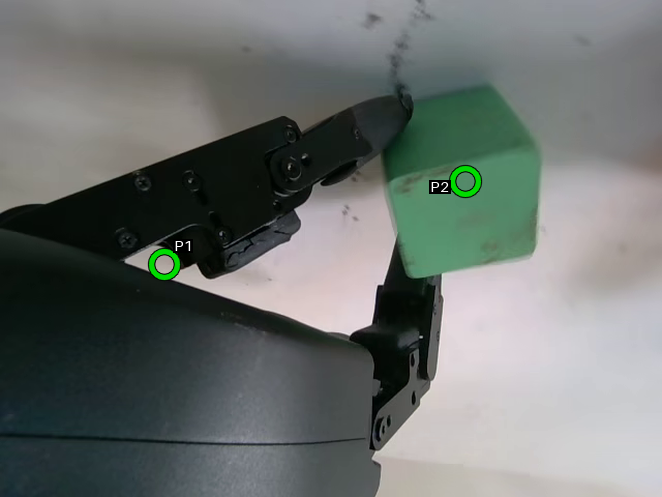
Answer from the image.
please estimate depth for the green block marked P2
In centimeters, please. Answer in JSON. {"answer_cm": 11.8}
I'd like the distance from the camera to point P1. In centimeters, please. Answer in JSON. {"answer_cm": 23.6}
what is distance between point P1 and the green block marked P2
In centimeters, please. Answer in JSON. {"answer_cm": 18.4}
